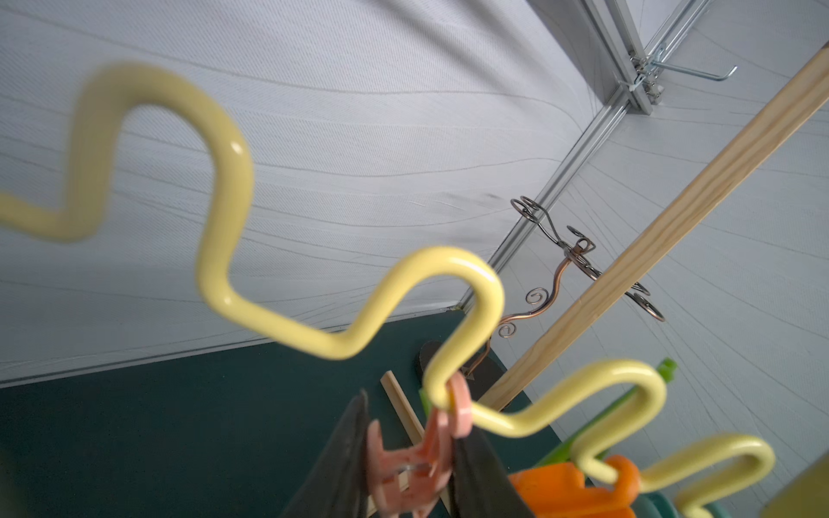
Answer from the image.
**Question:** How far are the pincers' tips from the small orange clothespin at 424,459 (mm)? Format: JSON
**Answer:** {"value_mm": 18}

